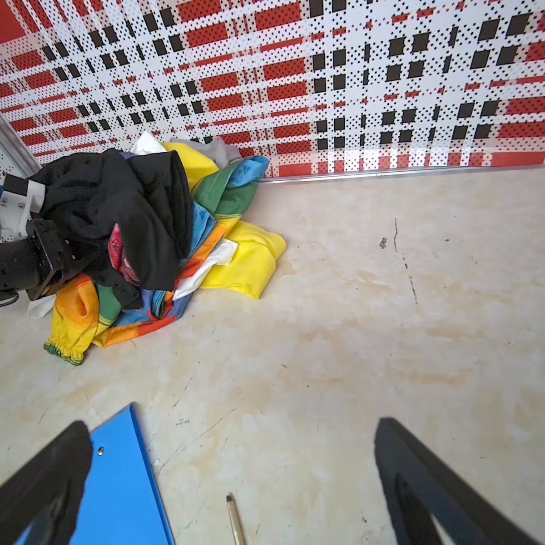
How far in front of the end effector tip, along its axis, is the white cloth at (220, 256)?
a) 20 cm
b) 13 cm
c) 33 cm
c) 33 cm
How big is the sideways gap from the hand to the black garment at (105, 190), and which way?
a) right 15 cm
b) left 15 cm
b) left 15 cm
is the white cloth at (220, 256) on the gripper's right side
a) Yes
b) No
b) No
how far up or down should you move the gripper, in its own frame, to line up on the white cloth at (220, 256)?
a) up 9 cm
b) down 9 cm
b) down 9 cm
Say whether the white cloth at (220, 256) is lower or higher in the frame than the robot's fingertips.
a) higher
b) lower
a) higher
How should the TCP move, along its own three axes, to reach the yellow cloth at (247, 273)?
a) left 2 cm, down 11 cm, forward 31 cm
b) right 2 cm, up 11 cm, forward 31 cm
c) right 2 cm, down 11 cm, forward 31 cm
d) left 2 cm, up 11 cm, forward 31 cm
c) right 2 cm, down 11 cm, forward 31 cm
